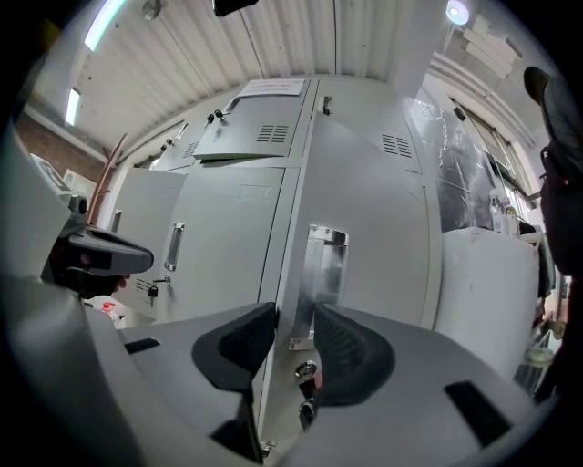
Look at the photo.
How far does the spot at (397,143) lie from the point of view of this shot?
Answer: Around 239 millimeters.
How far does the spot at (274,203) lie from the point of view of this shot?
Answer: Around 249 millimeters.
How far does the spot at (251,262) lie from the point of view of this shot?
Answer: Around 232 millimeters.
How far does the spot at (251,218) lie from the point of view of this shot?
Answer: Around 249 millimeters.
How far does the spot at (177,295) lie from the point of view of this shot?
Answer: Around 233 millimeters.
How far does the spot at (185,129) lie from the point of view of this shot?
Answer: Around 403 millimeters.
